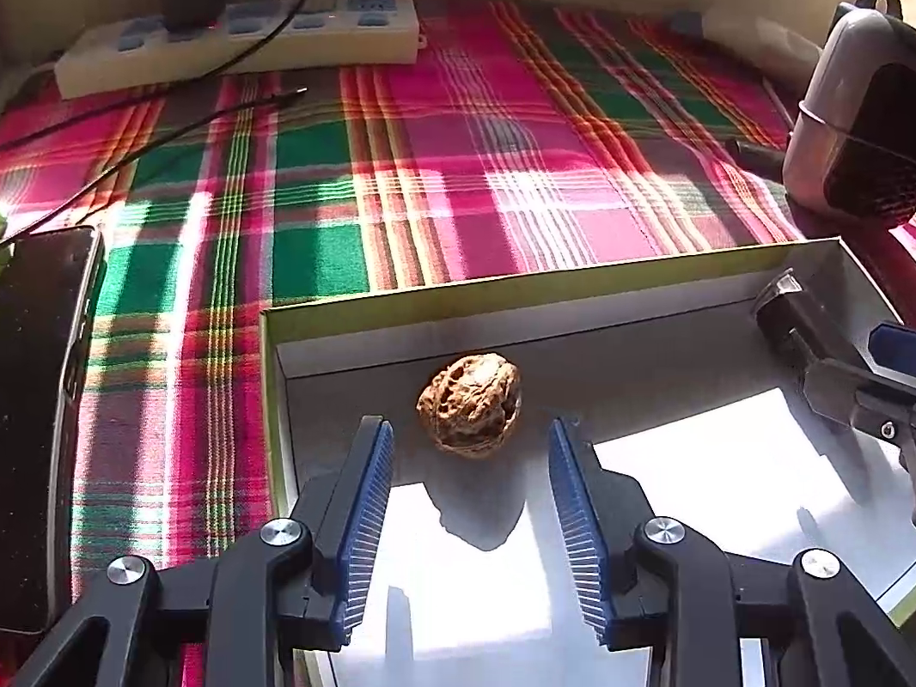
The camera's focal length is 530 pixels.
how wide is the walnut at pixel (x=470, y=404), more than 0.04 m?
no

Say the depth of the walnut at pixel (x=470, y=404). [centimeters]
approx. 14.1 cm

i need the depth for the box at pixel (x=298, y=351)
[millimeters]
approx. 156 mm

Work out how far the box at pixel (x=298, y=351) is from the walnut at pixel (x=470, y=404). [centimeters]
approx. 5.6 cm

